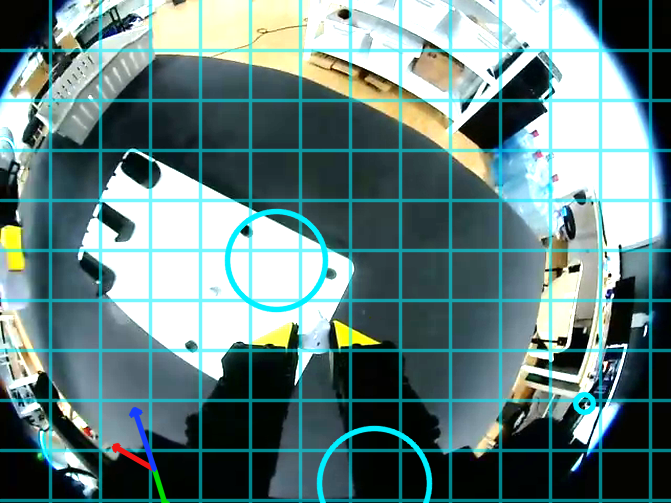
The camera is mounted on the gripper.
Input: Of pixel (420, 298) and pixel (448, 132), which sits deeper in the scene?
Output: pixel (448, 132)
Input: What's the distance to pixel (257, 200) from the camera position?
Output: 19.8 cm
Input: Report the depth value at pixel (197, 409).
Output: 15.8 cm
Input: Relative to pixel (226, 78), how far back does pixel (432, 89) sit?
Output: 86.0 cm
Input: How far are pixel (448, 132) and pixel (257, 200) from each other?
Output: 157.1 cm
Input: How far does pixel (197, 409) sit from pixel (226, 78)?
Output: 40.5 cm
